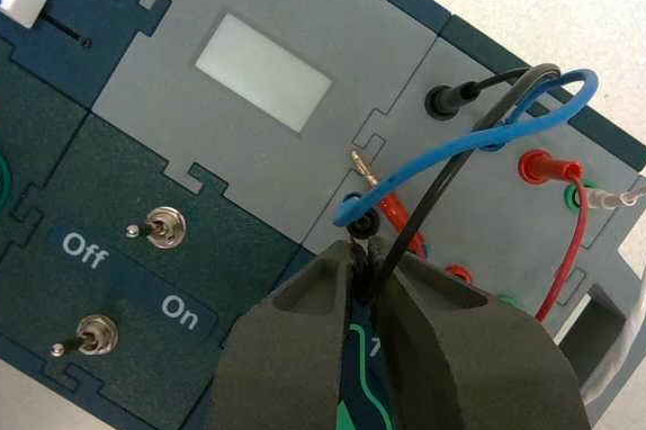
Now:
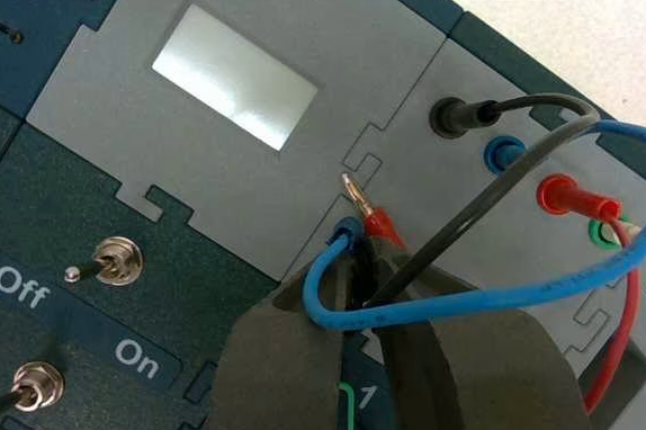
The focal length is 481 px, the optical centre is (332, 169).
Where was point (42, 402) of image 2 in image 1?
[100, 348]
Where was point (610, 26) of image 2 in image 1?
[590, 30]
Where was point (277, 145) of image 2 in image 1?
[297, 128]
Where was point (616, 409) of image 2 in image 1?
[596, 358]
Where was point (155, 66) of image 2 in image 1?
[198, 65]
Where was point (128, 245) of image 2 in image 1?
[174, 214]
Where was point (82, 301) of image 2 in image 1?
[135, 262]
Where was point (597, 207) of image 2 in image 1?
[563, 170]
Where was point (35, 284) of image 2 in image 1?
[96, 247]
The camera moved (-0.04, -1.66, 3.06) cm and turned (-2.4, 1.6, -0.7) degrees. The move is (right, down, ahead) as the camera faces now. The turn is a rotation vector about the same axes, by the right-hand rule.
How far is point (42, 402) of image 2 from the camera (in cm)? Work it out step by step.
In image 1: (100, 348)
Lens distortion: small
Corrected for the turn = (100, 348) rotated by (2.4, -1.6, 0.7) degrees = (85, 325)
Disparity in y = 325 - 402 = -77 px
Pixels from centre = 325 - 169 = 156 px
Depth = (focal length * move down - pixels from centre * move ahead) / disparity = (481 * (-1.66) - 156 * 3.06) / (-77) = (-798.46 - 477.36) / (-77) = -1275.82 / (-77) = 16.6 cm
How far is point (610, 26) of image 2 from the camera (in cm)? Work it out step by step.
In image 1: (590, 30)
Lens distortion: small
Corrected for the turn = (590, 30) rotated by (2.4, -1.6, 0.7) degrees = (578, 13)
Disparity in x = 578 - 610 = -32 px
Pixels from centre = 578 - 332 = 246 px
Depth = (focal length * move right - pixels from centre * move ahead) / disparity = (481 * (-0.04) - 246 * 3.06) / (-32) = (-19.24 - 752.76) / (-32) = -772 / (-32) = 24.1 cm
